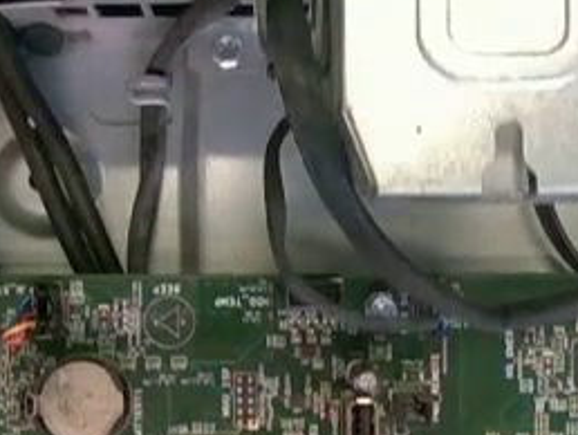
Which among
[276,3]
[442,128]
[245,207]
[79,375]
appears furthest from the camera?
[245,207]

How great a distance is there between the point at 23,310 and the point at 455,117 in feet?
0.347

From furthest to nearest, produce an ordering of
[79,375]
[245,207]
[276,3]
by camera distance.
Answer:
[245,207]
[79,375]
[276,3]

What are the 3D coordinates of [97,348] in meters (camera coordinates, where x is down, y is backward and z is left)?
(0.031, -0.209, 0.046)

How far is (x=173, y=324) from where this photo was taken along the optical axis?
0.210m

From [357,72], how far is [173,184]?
0.103 metres

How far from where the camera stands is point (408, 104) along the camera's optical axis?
0.437 ft

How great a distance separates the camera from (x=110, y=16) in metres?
0.221

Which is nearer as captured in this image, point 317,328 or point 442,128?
point 442,128

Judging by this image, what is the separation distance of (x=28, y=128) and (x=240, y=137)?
5.3cm

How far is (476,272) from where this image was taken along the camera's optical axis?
0.226m

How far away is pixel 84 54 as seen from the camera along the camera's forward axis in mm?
233

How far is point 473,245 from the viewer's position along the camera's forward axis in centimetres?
22.7

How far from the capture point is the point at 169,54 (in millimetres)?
224

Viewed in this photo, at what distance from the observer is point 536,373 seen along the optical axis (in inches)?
8.34

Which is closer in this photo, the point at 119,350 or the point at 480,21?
the point at 480,21

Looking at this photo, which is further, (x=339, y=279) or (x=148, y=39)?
(x=148, y=39)

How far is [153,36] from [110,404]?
9.4 centimetres

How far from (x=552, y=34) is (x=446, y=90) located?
0.017 m

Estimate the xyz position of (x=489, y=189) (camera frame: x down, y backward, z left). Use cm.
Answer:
(-0.4, -13.3, -2.9)

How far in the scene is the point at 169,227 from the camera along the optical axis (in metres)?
0.227

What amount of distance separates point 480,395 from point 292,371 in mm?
45

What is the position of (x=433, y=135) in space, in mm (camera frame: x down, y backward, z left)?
(-12, -133, -21)
